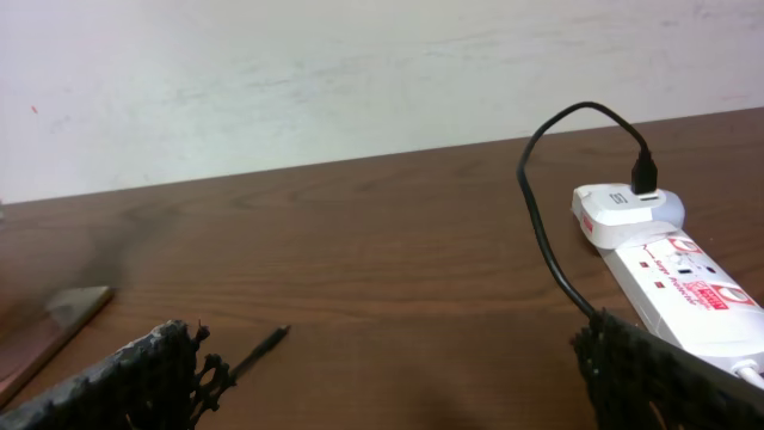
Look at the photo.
- forward gap from the fingertips along the tool axis to the white adapter near column 696, row 309 (centimeters): 12.5
- the white adapter near column 696, row 309 lateral offset from jaws (centimeters; positive means left): -20.1
